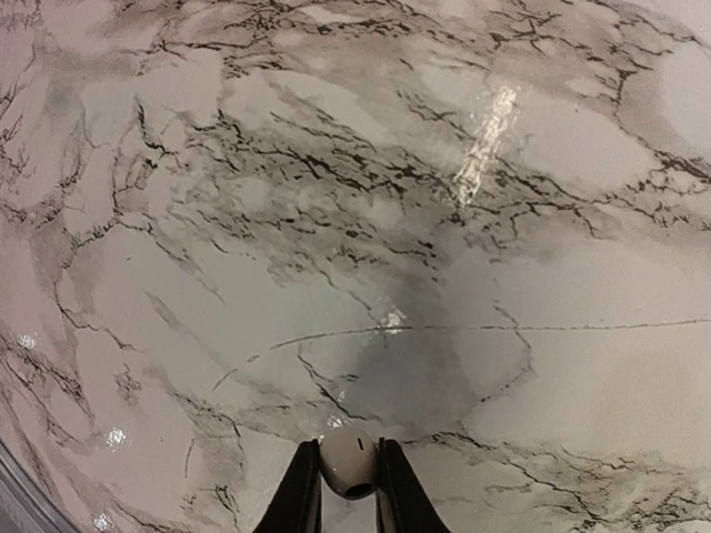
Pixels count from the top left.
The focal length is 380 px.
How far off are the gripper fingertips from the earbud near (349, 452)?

0.009m

